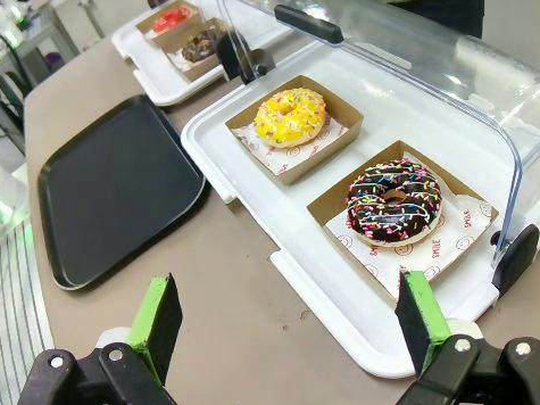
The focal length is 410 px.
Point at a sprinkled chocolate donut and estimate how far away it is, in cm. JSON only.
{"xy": [380, 218], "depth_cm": 37.1}
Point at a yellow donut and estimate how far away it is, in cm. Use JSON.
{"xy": [292, 116], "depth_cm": 49.9}
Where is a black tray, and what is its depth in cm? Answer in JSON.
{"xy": [115, 187], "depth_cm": 56.2}
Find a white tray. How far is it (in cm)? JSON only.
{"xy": [357, 315], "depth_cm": 35.1}
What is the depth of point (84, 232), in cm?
51.6
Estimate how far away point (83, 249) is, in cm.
49.6
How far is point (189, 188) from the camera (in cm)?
51.7
